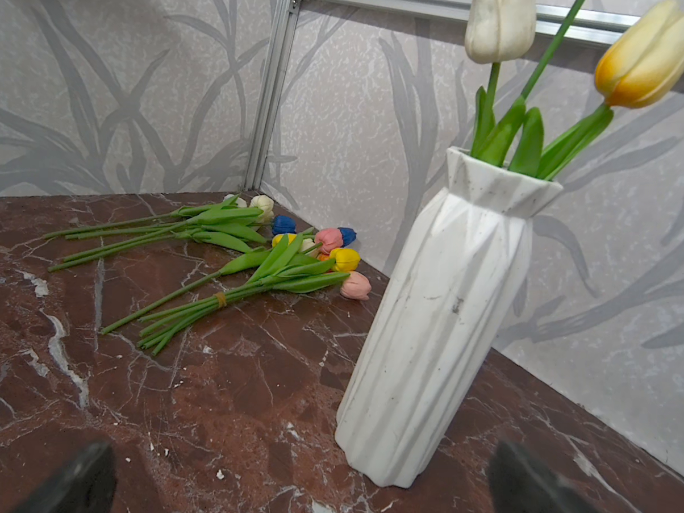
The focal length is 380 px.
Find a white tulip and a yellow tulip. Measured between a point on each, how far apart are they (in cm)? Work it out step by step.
White tulip: pixel (501, 13), depth ≈ 20.2 cm
Yellow tulip: pixel (646, 55), depth ≈ 19.4 cm
Gap in the image plane ≈ 7.3 cm
Depth gap = 20.2 - 19.4 = 0.8 cm
Total distance = √(gap in the image plane² + depth gap²) = √(7.3² + 0.8²) = 7.3 cm
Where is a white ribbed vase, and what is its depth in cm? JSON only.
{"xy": [438, 320], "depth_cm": 25.0}
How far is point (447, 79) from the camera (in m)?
0.596
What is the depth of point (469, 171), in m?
0.230
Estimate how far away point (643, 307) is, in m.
0.459
